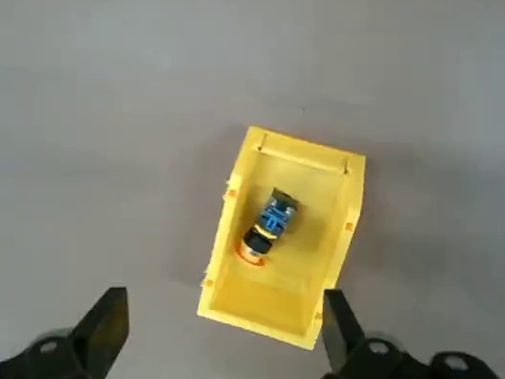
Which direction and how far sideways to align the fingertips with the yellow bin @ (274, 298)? right by 3.3 centimetres
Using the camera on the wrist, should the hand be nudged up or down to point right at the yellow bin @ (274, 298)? down
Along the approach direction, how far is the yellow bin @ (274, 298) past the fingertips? approx. 22.1 centimetres
